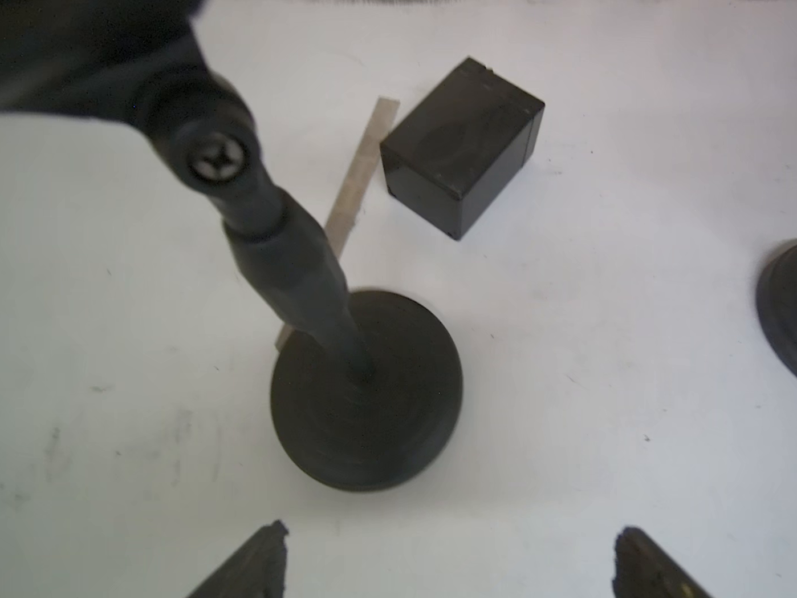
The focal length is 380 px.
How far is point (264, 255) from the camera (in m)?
0.099
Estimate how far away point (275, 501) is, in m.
0.214
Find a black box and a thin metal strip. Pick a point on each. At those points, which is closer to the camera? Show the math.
Black box: at (459, 145), depth ~ 25.3 cm
Thin metal strip: at (362, 166), depth ~ 30.1 cm
Compare the depths: 25.3 < 30.1
Answer: black box
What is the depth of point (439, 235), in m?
0.279
